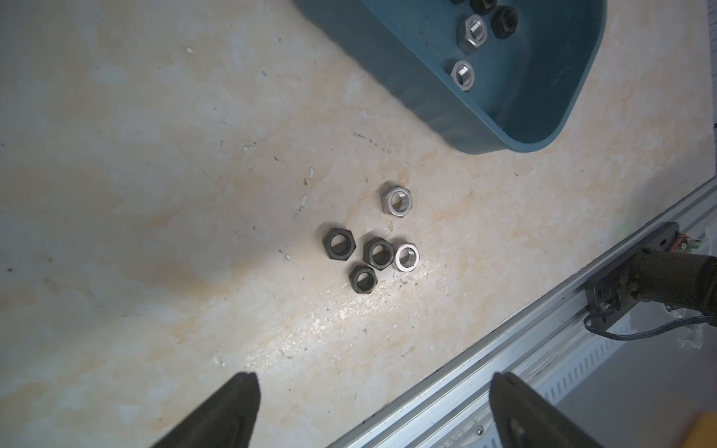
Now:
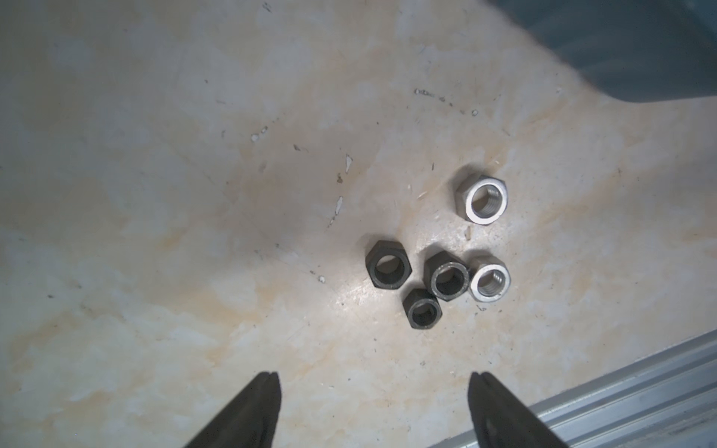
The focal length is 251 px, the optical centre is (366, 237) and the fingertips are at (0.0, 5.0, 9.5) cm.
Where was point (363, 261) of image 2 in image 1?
[321, 242]
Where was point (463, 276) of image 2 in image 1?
[390, 250]
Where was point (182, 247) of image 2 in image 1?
[170, 225]
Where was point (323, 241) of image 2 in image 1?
[291, 226]
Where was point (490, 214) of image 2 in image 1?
[403, 210]
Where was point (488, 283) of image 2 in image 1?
[406, 258]
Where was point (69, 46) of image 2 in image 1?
[109, 69]
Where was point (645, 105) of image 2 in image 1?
[477, 158]
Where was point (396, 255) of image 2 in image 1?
[345, 234]
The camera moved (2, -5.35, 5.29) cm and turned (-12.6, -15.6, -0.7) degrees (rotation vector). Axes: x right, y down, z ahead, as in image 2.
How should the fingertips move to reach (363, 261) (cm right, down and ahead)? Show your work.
In image 1: (321, 242)
Lens distortion: small
Without the rotation = (321, 242) rotated by (12.6, 15.6, 0.7) degrees = (390, 186)
Shift in y = 186 - 261 = -75 px
Pixels from centre = 186 - 237 = -51 px
Depth = (focal length * move down - pixels from centre * move ahead) / shift = (251 * (-5.35) - (-51) * 5.29) / (-75) = (-1342.85 - (-269.79)) / (-75) = -1073.06 / (-75) = 14.3 cm
Right of the camera = (x - centre x) * depth / focal length = (363 - 366) * 14.3 / 251 = -0.2 cm
Down from the camera = (y - centre y) * depth / focal length = (261 - 237) * 14.3 / 251 = 1.4 cm
Offset = (right, down, depth) - fingertips = (-0.2, 1.4, 14.3) - (0.0, 5.0, 9.5) = (-0.2, -3.6, 4.8) cm
If I closed now, would that point be between the fingertips? no
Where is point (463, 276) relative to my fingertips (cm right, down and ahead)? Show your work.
In image 1: (390, 250)
Lens distortion: small
Without the rotation = (390, 250) rotated by (12.6, 15.6, 0.7) degrees = (464, 194)
Shift in y = 194 - 276 = -82 px
Pixels from centre = 194 - 237 = -43 px
Depth = (focal length * move down - pixels from centre * move ahead) / shift = (251 * (-5.35) - (-43) * 5.29) / (-82) = (-1342.85 - (-227.47)) / (-82) = -1115.38 / (-82) = 13.6 cm
Right of the camera = (x - centre x) * depth / focal length = (463 - 366) * 13.6 / 251 = 5.3 cm
Down from the camera = (y - centre y) * depth / focal length = (276 - 237) * 13.6 / 251 = 2.1 cm
Offset = (right, down, depth) - fingertips = (5.3, 2.1, 13.6) - (0.0, 5.0, 9.5) = (5.3, -2.9, 4.1) cm
If I closed now, would that point be between the fingertips? no
